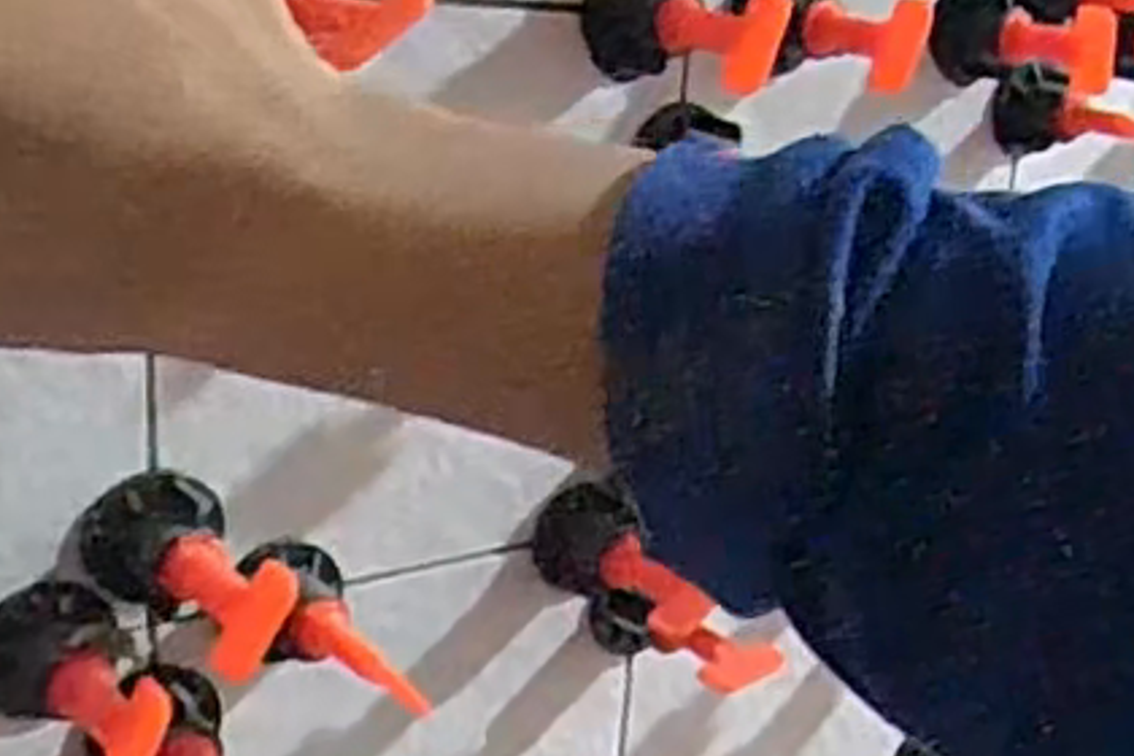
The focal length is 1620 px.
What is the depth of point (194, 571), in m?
0.348
